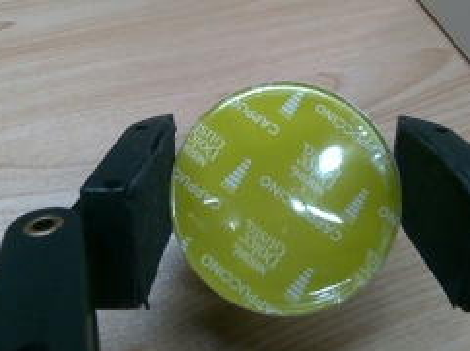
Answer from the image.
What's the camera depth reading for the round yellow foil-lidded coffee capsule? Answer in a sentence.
The round yellow foil-lidded coffee capsule appears at a camera distance of 84 mm.
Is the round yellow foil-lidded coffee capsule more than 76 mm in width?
no
